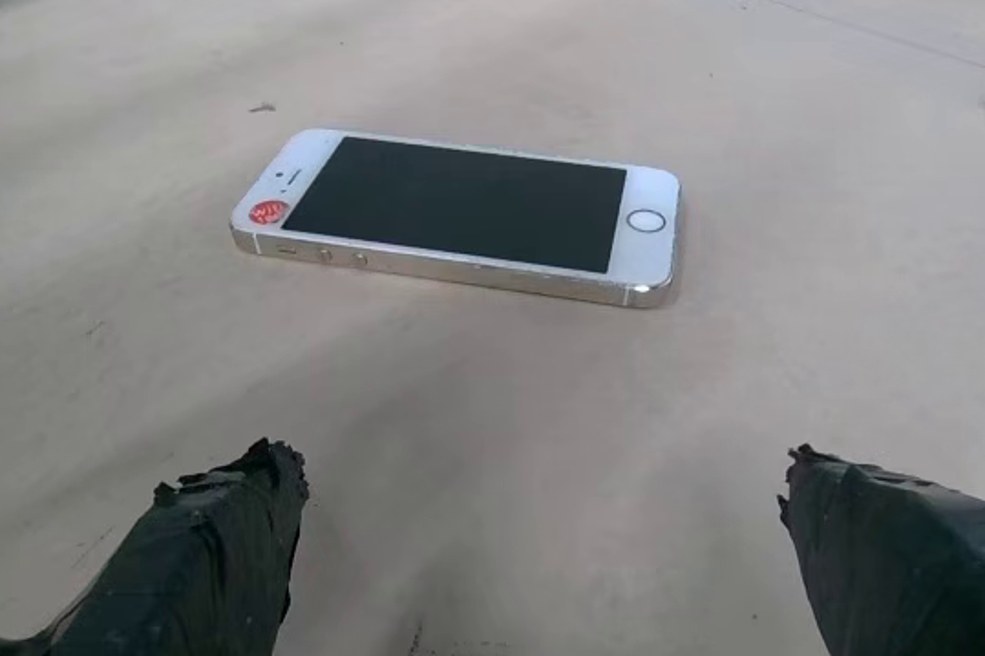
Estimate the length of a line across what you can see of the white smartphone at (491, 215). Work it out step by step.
Physical size ≈ 11.8 cm
Opposite edges: (254, 183), (680, 242)
Apparent size = √((680 - 254)² + (242 - 183)²) = 430 px
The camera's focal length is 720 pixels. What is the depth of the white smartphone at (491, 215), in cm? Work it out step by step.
Distance = focal length · physical size / apparent size = 720 · 11.8 / 430 = 19.8 cm
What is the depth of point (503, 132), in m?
0.229
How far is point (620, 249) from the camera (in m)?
0.184
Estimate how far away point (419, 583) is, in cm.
12.7
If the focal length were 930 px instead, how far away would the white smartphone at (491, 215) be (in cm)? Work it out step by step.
Distance = focal length · physical size / apparent size = 930 · 11.8 / 430 = 25.5 cm
